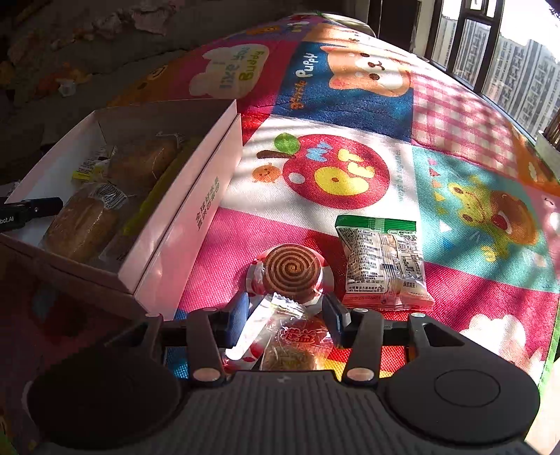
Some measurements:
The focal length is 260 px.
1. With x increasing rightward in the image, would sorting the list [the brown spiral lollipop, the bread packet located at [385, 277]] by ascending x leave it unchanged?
Yes
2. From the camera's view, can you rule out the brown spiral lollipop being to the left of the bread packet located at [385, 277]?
No
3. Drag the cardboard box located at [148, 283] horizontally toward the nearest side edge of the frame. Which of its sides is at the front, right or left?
Left
